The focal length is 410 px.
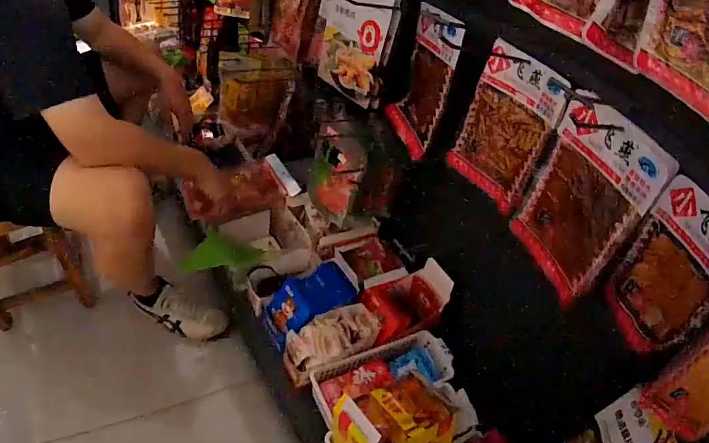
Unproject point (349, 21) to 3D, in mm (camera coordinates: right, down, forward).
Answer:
(5, -400, 759)

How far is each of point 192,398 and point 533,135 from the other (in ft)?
3.864

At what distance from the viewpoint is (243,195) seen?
96.9 cm

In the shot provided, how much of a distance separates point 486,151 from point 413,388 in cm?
40.9

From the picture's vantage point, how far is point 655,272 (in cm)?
45.8

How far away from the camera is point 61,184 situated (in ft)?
1.758

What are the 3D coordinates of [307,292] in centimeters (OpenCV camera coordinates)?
(-9.5, 14.4, 83.1)

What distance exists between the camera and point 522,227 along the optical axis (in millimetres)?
616

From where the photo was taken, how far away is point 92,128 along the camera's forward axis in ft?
1.740

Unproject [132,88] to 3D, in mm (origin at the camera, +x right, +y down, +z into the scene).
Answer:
(-525, -342, 867)

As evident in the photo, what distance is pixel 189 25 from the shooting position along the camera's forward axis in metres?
1.606

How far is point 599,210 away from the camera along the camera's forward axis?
481 mm

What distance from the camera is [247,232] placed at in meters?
1.018

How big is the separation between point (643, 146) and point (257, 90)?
3.091 ft

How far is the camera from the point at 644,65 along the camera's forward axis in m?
0.365
